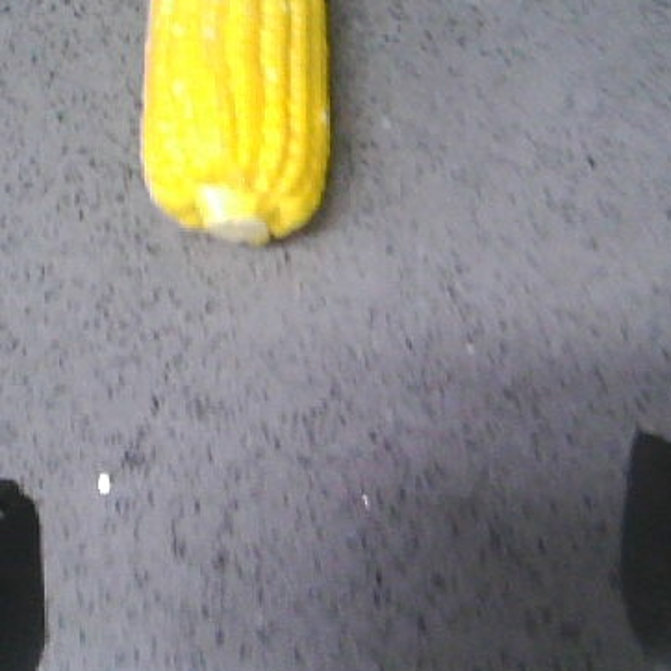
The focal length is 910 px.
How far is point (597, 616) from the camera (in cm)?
23.5
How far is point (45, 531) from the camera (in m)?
0.245
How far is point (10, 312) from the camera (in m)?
0.266
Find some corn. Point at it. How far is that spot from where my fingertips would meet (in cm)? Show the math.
Where the fingertips would meet: at (343, 540), depth ~ 11.7 cm
Corn: at (238, 93), depth ~ 23.6 cm
Ahead = object depth - fingertip depth = 23.6 - 11.7 = 11.9 cm
Right of the fingertips ~ -2.4 cm
Down from the fingertips ~ -8.3 cm
Straight-line distance = sqrt(ahead**2 + right**2 + down**2) = sqrt(11.9**2 + (-2.4)**2 + (-8.3)**2) = 14.7 cm
